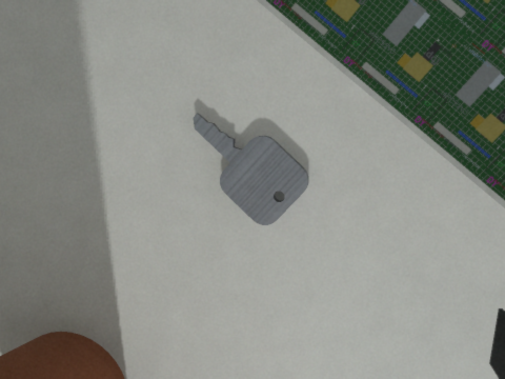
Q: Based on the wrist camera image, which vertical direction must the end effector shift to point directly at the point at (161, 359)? down
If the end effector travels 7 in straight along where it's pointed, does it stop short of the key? No.
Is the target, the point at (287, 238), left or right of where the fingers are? right
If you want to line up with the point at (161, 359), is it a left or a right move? left
